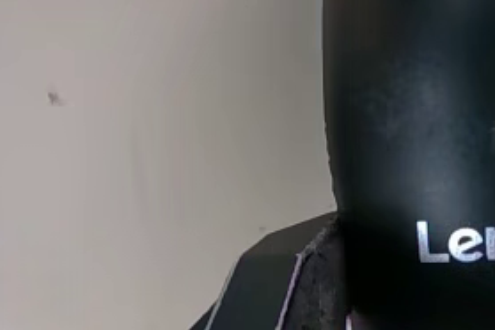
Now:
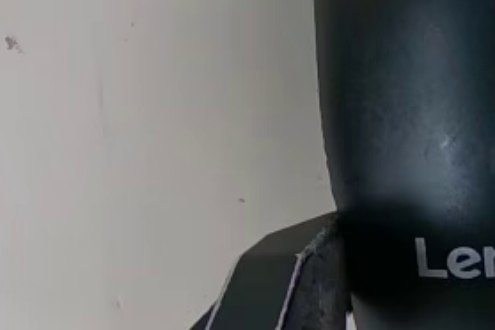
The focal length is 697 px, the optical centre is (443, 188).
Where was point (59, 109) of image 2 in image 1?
[96, 153]
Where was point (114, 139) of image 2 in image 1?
[146, 178]
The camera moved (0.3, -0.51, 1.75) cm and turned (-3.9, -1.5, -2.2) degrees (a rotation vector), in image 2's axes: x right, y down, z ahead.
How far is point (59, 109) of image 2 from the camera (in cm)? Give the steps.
Same point in image 1: (96, 153)
Lens distortion: small
Without the rotation = (96, 153) rotated by (3.9, 1.5, 2.2) degrees = (119, 93)
Disparity in x = 119 - 59 = 60 px
Pixels from centre = 119 - 443 = -324 px
Depth = (focal length * move right - pixels from centre * move ahead) / disparity = (697 * 0.3 - (-324) * 1.75) / 60 = (209.1 - (-567)) / 60 = 776.1 / 60 = 12.9 cm
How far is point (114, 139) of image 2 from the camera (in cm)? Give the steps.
Same point in image 1: (146, 178)
Lens distortion: small
Without the rotation = (146, 178) rotated by (3.9, 1.5, 2.2) degrees = (168, 120)
Disparity in x = 168 - 114 = 54 px
Pixels from centre = 168 - 443 = -275 px
Depth = (focal length * move right - pixels from centre * move ahead) / disparity = (697 * 0.3 - (-275) * 1.75) / 54 = (209.1 - (-481.25)) / 54 = 690.35 / 54 = 12.8 cm
